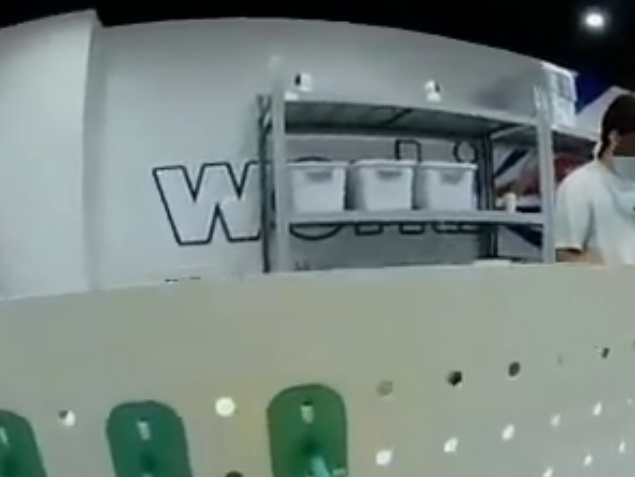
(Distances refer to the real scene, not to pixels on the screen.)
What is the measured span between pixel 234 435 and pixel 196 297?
4.4 centimetres

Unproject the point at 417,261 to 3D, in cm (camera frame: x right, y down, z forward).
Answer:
(61.7, 13.1, 277.1)

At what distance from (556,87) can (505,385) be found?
2883 mm

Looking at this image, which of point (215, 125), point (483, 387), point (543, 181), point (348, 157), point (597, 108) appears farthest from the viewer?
point (597, 108)

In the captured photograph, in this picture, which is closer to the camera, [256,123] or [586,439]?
[586,439]

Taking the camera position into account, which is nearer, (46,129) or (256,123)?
(46,129)

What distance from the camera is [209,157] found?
251.0 cm

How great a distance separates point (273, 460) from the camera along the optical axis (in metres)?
0.131

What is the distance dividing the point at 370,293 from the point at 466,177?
2245 millimetres

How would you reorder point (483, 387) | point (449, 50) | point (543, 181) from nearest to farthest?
point (483, 387) → point (543, 181) → point (449, 50)

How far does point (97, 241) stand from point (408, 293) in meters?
2.542

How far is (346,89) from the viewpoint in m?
2.716

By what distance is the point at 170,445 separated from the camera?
124 mm

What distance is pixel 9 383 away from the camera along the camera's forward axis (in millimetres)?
113

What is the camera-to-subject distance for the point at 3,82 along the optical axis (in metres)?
1.985

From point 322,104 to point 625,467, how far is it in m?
2.087

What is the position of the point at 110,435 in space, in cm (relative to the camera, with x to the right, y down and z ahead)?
(-6.5, 5.8, 12.0)

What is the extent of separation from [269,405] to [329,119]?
2.312 m

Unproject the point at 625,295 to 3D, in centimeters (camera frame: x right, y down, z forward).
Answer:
(13.4, 1.9, 16.4)

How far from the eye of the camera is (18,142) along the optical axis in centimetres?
200.4

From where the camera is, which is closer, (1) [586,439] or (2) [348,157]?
(1) [586,439]

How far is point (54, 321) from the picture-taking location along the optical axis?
11.7cm

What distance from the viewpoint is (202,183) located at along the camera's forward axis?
8.192 feet
